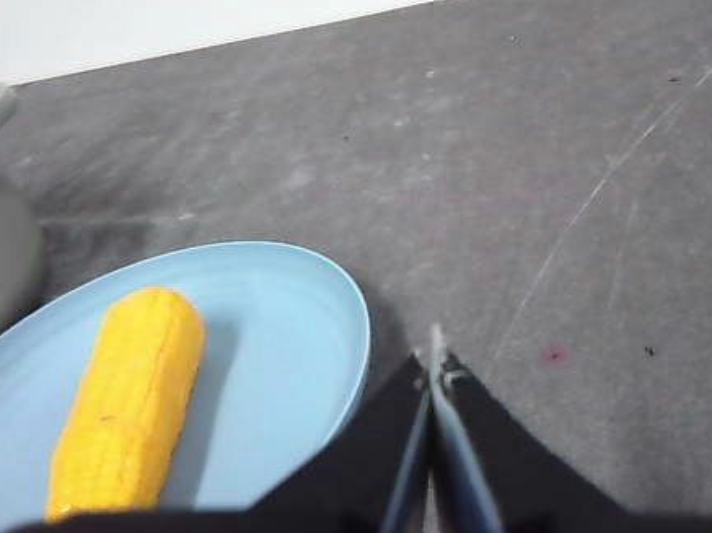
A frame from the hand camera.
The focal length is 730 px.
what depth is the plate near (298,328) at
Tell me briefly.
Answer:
The distance between the lens and the plate near (298,328) is 34.6 centimetres.
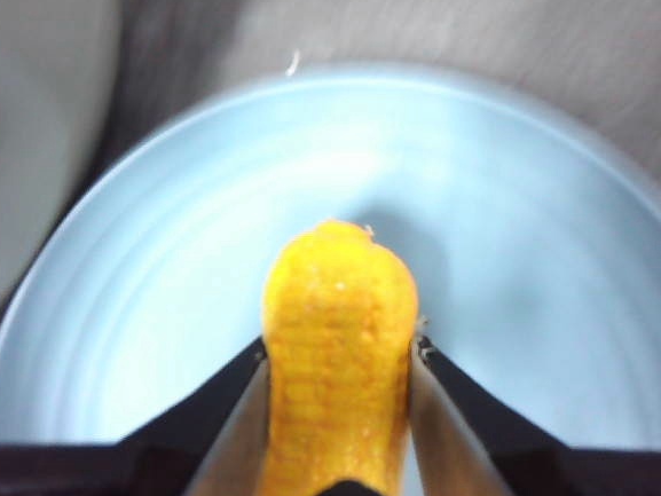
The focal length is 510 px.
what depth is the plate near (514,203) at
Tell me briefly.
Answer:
The distance between the lens and the plate near (514,203) is 14.4 centimetres.
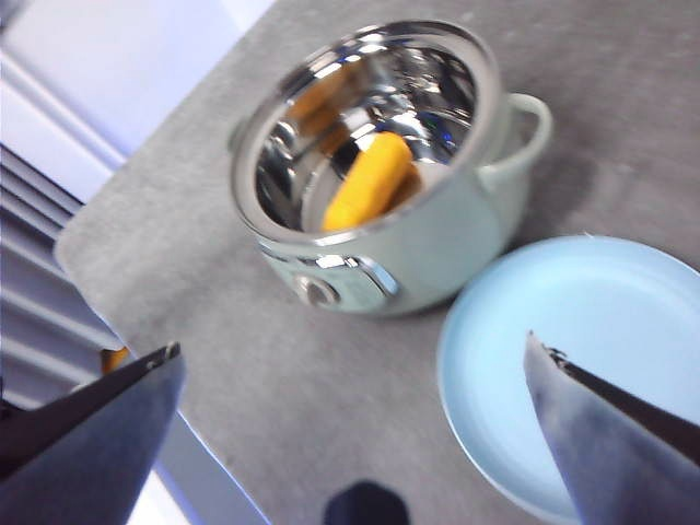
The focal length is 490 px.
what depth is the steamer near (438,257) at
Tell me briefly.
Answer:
The distance between the lens and the steamer near (438,257) is 36.7 centimetres.
